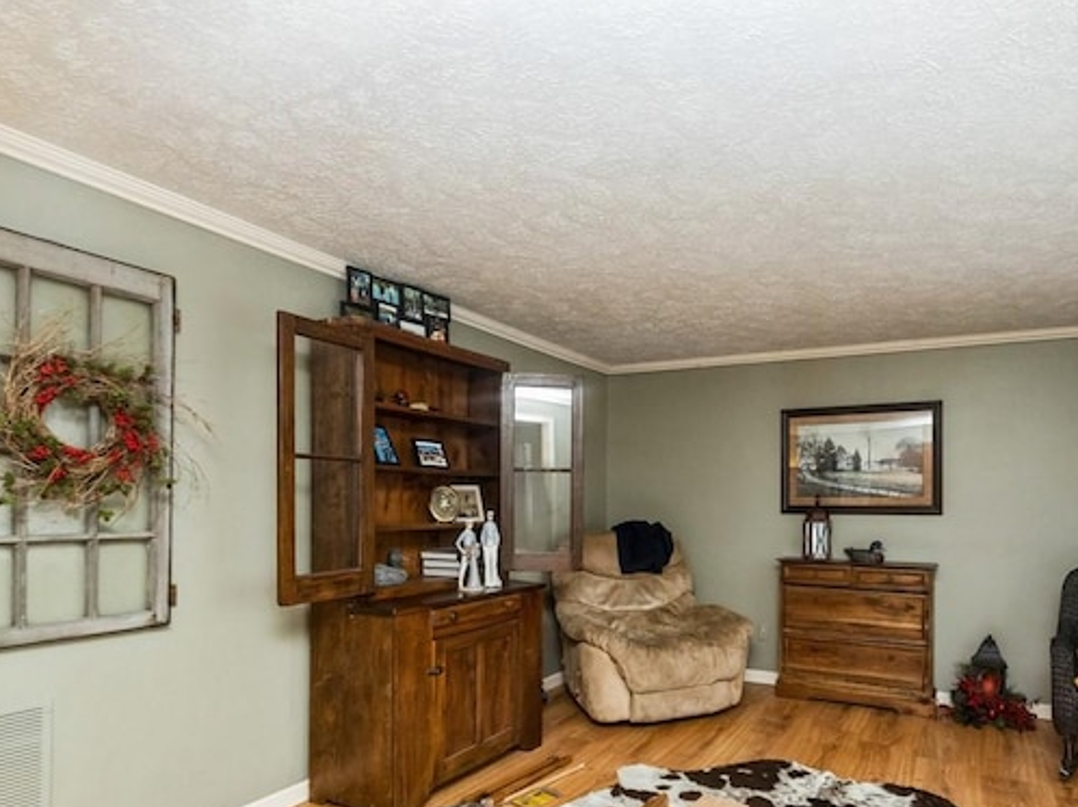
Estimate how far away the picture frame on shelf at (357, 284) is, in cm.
342.4
